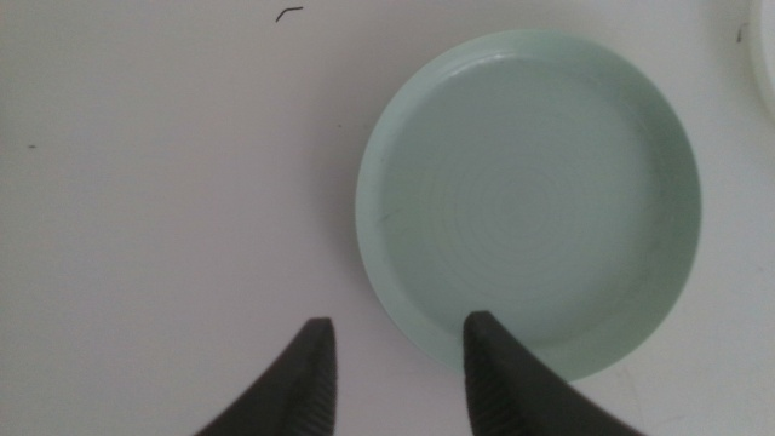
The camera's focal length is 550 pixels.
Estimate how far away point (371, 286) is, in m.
0.303
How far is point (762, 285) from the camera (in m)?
0.322
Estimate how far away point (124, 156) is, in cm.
29.3
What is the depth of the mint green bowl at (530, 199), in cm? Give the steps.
True size ~ 18.7 cm
Opposite edges: (358, 183), (699, 222)
Size in the image = sqrt((699 - 358)**2 + (222 - 183)**2) = 343 px
Distance = focal length * true size / size in the image = 550 * 18.7 / 343 = 30.0 cm
